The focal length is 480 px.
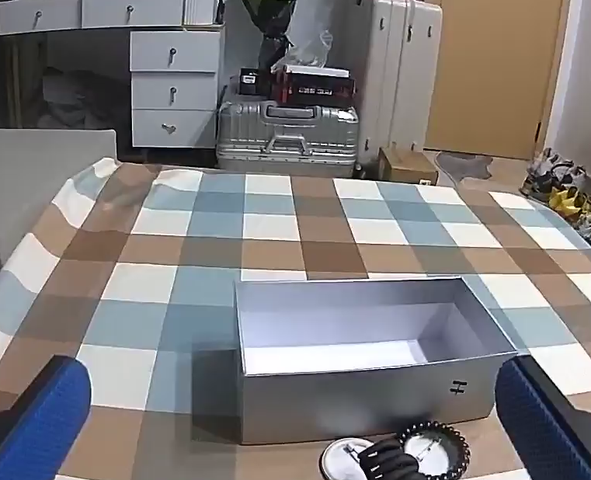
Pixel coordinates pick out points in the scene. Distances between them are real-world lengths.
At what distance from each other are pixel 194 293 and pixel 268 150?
1.214 m

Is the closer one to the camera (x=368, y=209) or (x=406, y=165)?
(x=368, y=209)

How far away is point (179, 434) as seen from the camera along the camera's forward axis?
289 mm

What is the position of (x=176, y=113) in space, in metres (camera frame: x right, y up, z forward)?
(-0.457, 0.484, 1.758)

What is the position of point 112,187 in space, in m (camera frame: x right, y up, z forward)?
(-0.240, 0.068, 0.596)

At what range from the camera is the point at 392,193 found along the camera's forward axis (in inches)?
27.00

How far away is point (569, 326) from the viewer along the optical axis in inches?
16.66

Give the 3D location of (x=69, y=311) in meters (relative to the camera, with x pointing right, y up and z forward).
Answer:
(-0.198, -0.063, 0.384)

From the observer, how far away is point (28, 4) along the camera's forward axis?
1.461 meters

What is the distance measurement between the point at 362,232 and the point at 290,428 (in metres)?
0.320

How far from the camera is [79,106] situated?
1826 millimetres

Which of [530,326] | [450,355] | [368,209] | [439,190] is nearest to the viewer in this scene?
[450,355]

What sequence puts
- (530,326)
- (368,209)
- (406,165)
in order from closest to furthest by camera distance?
(530,326) → (368,209) → (406,165)

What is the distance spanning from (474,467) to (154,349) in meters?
0.251

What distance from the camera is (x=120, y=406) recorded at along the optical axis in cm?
30.2

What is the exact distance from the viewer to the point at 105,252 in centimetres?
47.5

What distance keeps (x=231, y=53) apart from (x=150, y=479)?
2027 mm

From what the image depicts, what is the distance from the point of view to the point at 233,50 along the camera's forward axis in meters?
2.008

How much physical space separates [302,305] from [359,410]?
0.098 meters

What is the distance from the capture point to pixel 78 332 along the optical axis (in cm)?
36.1

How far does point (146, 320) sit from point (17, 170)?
1.034ft

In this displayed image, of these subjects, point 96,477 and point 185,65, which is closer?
point 96,477

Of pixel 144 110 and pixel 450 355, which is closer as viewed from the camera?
pixel 450 355
